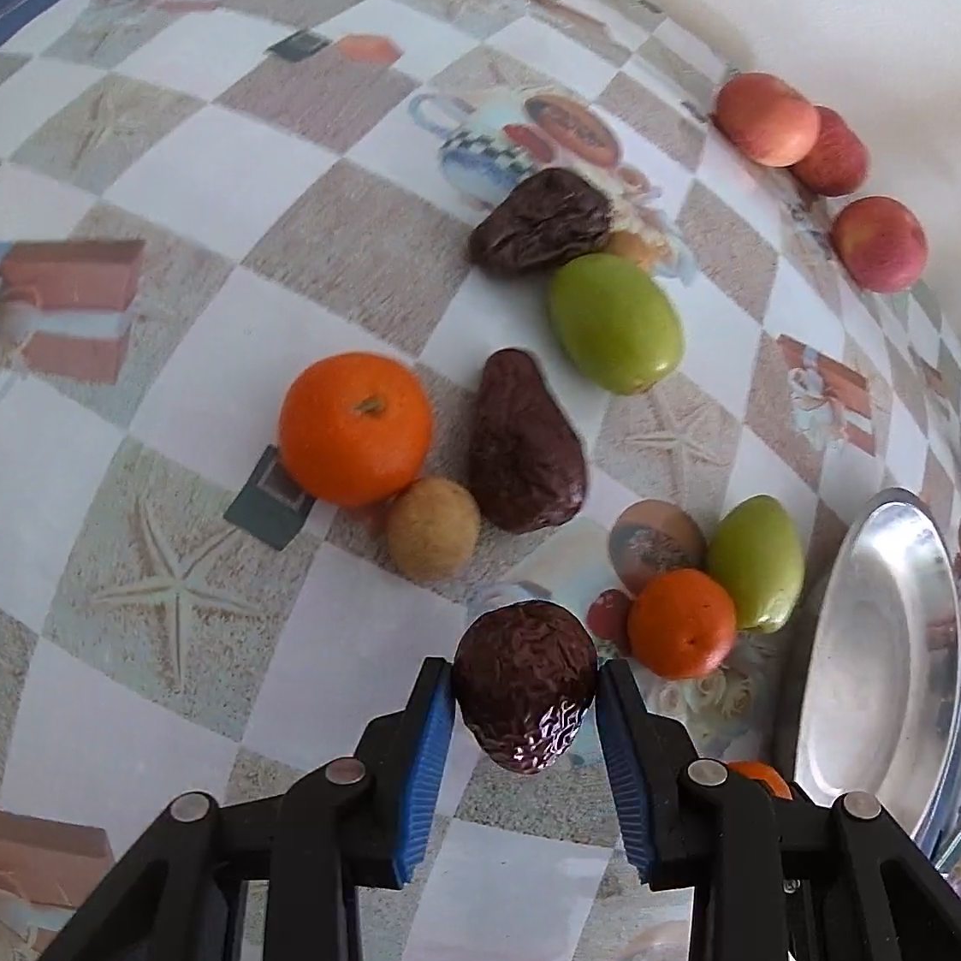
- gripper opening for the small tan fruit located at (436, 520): 2.4 cm
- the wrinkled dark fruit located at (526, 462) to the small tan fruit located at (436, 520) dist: 2.8 cm
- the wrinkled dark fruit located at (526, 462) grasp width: 3.0 cm
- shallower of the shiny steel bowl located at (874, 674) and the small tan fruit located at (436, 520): the small tan fruit
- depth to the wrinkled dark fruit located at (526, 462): 13.5 cm
